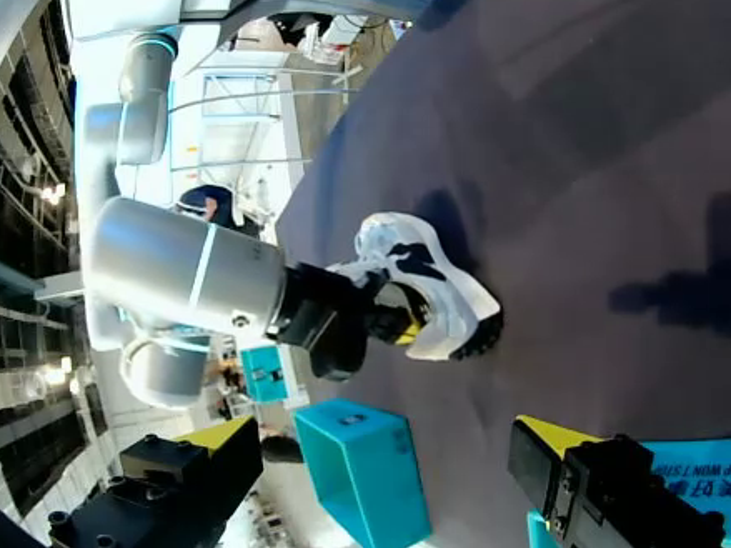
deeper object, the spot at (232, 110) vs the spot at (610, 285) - The spot at (232, 110).
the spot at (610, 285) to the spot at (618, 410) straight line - 13.1 centimetres.
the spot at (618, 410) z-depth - 27.0 centimetres.
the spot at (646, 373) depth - 24.4 centimetres.
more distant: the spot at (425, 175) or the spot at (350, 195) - The spot at (350, 195).
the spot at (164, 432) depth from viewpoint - 570.7 centimetres.
